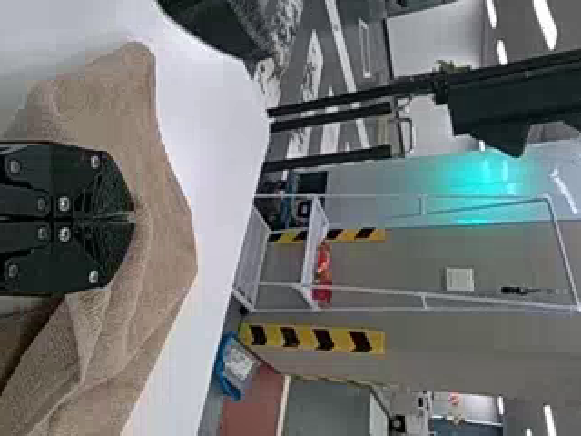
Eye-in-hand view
Input: Where along the depth axis is the point at 315,82, counting from the camera?
Output: 13.6 ft
Input: depth of the point at 224,351
Output: 6.4 ft
Input: Checking: how far is the point at 365,131 from the point at 224,351?
Output: 17.3 ft
Input: the point at 403,282 further from lens than the point at 365,131
(Y/N)
Output: N
Input: Looking at this photo, is the point at 451,33 or the point at 322,353 farther from where the picture was taken?
Output: The point at 451,33
Input: Work out how far the point at 451,189 is from the camera's viewpoint.
Output: 7.8 ft
